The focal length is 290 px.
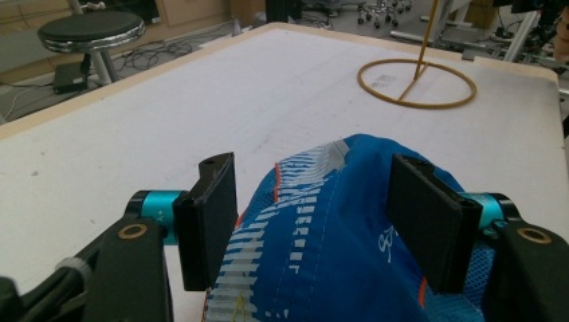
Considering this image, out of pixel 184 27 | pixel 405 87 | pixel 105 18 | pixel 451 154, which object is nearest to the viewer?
pixel 451 154

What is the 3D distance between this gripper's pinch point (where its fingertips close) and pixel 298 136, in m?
0.20

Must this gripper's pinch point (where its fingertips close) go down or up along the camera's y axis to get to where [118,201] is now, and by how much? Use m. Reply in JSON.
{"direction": "down", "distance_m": 0.027}

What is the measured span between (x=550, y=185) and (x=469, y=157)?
2.60 inches

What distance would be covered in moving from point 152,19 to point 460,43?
2.56 m

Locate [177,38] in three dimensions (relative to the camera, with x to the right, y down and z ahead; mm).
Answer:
(-979, -1123, 2653)

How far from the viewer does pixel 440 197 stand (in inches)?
2.93

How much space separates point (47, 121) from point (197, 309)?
31.7cm

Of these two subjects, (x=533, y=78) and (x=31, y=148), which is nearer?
(x=31, y=148)

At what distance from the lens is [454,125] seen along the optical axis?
12.96 inches

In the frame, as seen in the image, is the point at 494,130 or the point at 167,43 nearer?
the point at 494,130

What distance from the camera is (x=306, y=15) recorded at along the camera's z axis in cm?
326.4

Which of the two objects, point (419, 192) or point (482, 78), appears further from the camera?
point (482, 78)

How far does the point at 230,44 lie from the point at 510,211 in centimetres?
54.9

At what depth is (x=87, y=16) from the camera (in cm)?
102.9

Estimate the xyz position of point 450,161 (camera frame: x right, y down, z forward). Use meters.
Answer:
(0.160, 0.001, 0.281)

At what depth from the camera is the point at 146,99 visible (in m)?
0.38

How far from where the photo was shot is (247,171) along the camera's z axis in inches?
10.74

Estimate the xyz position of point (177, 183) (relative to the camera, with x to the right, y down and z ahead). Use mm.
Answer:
(-96, 20, 261)

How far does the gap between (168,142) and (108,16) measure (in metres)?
1.02

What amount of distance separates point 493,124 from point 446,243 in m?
0.33

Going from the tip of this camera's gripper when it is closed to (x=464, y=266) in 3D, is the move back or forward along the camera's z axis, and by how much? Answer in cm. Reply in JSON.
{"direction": "back", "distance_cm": 4.2}

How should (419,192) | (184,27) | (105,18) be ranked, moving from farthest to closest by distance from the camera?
(184,27), (105,18), (419,192)

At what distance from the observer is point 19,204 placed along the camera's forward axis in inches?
9.52

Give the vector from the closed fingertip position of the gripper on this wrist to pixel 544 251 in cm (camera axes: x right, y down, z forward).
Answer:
(4.2, 1.1, -5.6)

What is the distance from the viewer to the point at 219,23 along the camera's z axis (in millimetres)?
3002

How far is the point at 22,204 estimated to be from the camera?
0.24 metres
